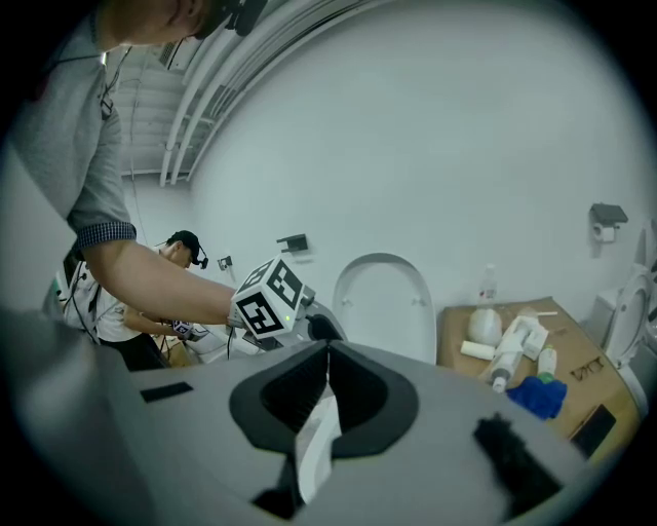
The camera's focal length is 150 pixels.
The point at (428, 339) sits 437 mm from the camera.
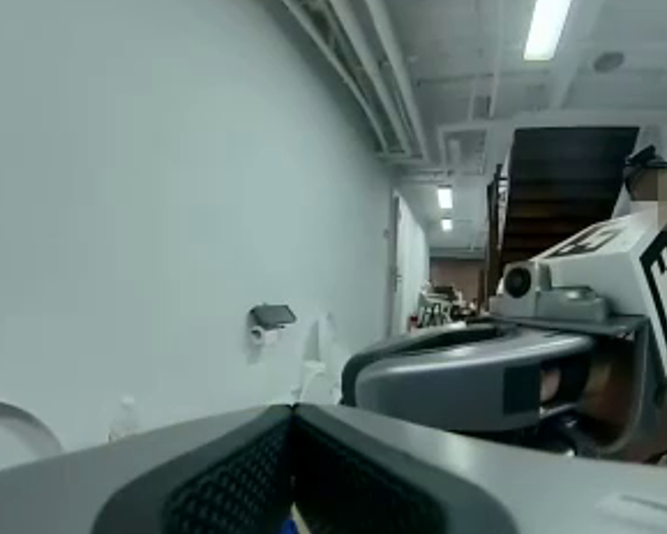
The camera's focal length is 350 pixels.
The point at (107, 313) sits 791 mm from the camera.
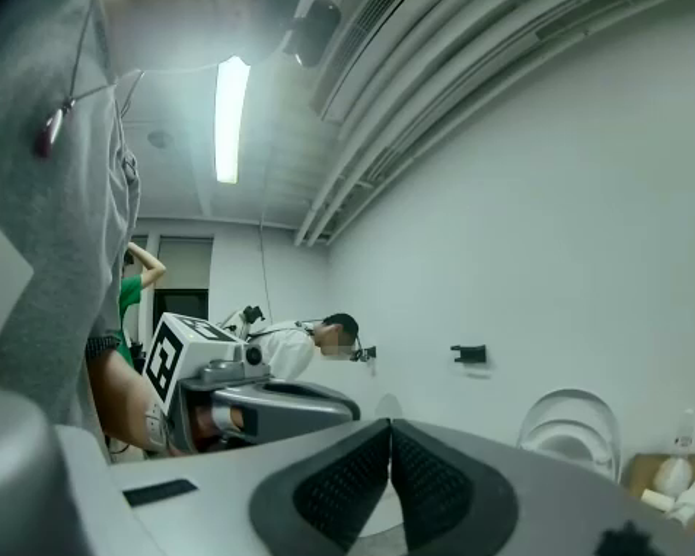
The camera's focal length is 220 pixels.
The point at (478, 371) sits 955 mm from the camera.
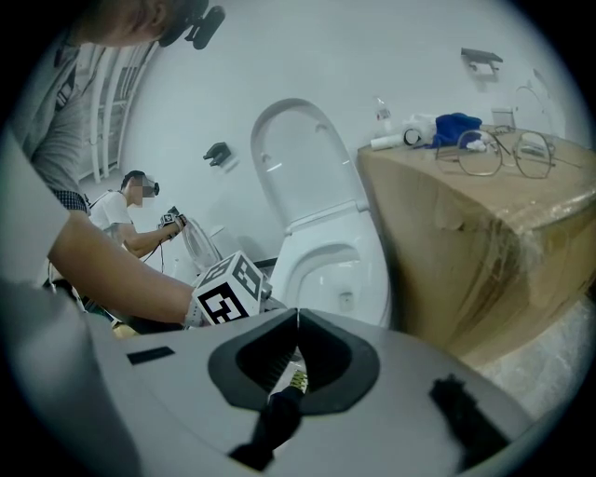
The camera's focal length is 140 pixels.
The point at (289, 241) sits 612 mm from the camera.
